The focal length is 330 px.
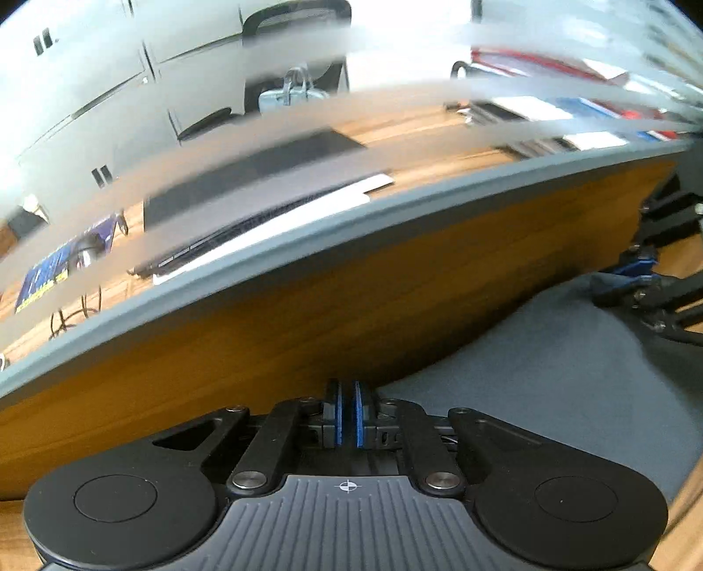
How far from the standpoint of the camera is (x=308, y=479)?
6.0 cm

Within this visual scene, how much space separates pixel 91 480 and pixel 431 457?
3.02 inches

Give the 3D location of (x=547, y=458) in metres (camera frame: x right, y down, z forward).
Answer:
(0.047, 0.037, 0.060)

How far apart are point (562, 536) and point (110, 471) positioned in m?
0.090

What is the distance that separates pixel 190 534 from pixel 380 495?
37 mm

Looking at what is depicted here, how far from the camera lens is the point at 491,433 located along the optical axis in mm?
81

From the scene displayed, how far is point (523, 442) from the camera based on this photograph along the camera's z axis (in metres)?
0.073

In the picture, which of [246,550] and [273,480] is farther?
[273,480]

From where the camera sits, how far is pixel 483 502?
0.166 ft

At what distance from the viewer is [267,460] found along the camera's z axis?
66mm

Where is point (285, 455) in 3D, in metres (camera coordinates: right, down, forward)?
(-0.015, 0.037, 0.072)

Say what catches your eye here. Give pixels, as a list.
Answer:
- brown wooden partition (307,316)
- pale blue bag (291,94)
- dark flat mat (262,172)
- grey garment (548,387)
- wooden table (685,496)
- grey-blue rail (307,232)

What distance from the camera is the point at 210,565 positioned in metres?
0.035

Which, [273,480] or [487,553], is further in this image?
[273,480]

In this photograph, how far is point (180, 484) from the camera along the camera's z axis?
5.3 centimetres

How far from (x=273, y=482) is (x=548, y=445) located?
0.066m

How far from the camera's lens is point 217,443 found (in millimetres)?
72
